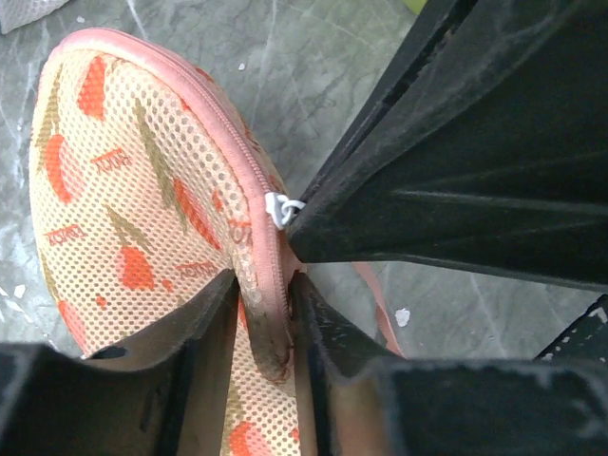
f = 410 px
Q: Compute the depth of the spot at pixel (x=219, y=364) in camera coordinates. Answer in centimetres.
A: ~11.0 cm
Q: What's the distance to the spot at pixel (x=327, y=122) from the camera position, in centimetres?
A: ~25.1 cm
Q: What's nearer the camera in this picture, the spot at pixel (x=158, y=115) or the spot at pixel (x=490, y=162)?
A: The spot at pixel (x=490, y=162)
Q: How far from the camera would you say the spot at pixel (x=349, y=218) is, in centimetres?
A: ~9.7 cm
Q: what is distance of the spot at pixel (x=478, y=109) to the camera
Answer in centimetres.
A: ~7.1 cm
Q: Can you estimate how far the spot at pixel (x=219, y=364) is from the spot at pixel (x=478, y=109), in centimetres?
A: ~8.7 cm
